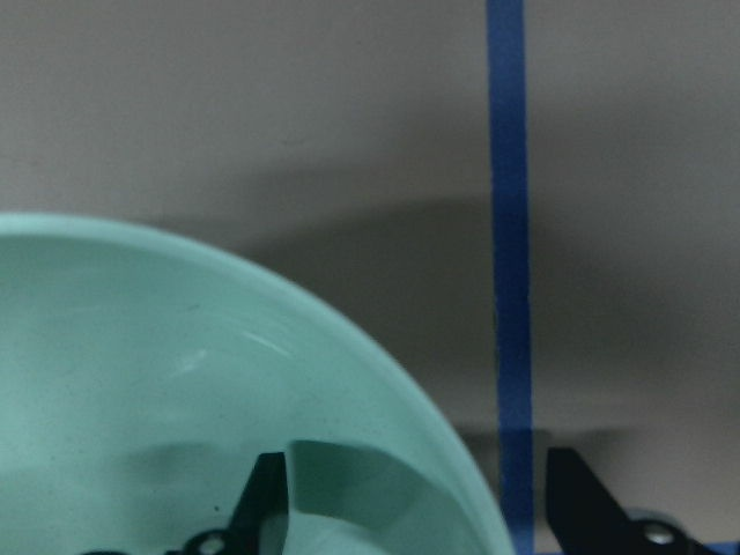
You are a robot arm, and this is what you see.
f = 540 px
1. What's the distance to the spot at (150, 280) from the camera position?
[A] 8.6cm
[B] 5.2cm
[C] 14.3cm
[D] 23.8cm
C
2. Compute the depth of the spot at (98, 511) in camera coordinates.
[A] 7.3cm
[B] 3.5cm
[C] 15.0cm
C
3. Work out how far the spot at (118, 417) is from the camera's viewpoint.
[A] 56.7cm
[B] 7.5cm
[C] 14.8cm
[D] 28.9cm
C
